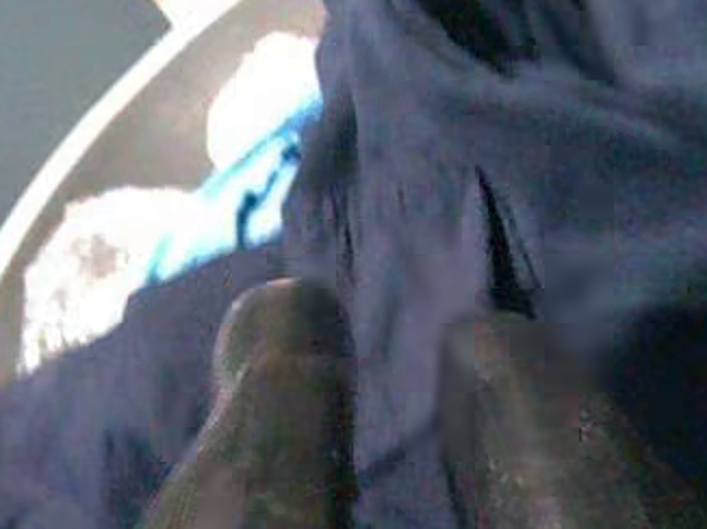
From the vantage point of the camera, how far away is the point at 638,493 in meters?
0.063

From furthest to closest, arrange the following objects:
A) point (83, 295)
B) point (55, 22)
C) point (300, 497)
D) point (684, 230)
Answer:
point (55, 22) → point (83, 295) → point (684, 230) → point (300, 497)

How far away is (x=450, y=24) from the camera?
16.2 cm

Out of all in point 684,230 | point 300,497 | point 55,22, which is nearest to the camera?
point 300,497

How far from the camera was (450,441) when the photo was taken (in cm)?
8.6

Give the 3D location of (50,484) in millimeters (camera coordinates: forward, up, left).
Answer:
(205, -52, 72)

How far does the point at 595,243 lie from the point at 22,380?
16.3 centimetres

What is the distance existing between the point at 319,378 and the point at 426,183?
0.285ft

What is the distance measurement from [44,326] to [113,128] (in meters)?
0.121

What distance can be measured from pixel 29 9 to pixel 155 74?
0.297 feet

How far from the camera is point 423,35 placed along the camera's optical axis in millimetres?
159

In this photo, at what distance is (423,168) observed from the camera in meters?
0.160

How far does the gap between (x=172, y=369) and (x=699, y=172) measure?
118 mm

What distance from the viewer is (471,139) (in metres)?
0.151

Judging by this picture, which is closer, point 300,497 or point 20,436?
point 300,497

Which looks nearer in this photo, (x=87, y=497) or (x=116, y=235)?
(x=87, y=497)

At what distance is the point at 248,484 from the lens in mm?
64

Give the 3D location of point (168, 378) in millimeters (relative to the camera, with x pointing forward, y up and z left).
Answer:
(192, -25, 41)

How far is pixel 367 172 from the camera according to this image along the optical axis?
6.85 inches

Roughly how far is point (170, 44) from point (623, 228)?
0.874ft

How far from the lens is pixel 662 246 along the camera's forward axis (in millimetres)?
129

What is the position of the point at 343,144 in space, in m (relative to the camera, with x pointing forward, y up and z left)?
(0.186, 0.025, 0.002)
